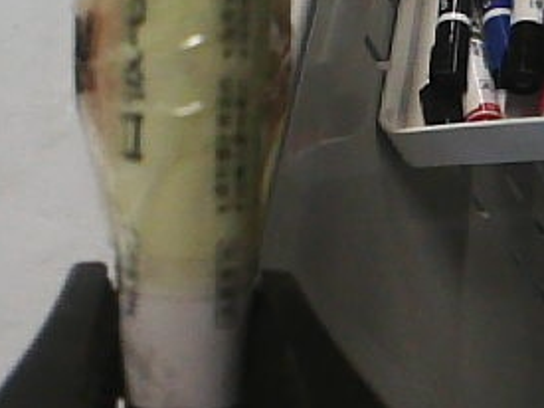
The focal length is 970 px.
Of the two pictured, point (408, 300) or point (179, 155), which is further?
point (408, 300)

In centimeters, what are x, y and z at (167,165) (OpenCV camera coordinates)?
(-1.0, -0.4, 9.8)

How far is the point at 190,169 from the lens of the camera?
0.098 m

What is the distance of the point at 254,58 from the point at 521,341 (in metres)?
0.470

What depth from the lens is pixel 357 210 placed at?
39.4cm

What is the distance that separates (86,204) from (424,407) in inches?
9.03

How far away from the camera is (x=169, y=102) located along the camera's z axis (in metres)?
0.096

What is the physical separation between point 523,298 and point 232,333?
18.57 inches

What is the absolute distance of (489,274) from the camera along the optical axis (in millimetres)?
515

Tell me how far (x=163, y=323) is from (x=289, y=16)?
35 millimetres

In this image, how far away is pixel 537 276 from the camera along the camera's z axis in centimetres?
58.1

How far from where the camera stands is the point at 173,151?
0.320ft

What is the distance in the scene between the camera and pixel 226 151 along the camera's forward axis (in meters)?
0.098

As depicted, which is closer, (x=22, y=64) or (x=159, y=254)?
(x=159, y=254)

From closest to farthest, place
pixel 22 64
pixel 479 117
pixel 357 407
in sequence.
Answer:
pixel 357 407 → pixel 22 64 → pixel 479 117

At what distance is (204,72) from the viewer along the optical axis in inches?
3.77

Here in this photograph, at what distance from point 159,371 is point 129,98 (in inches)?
1.10

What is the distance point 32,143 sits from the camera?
23.2cm

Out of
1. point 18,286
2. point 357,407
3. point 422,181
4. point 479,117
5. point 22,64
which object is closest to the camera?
point 357,407

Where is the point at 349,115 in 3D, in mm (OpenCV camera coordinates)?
(32, -36, 403)

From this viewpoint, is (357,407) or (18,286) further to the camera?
(18,286)

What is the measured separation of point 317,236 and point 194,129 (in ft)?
0.877

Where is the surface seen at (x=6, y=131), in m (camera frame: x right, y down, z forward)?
(-0.064, -0.017, 0.231)
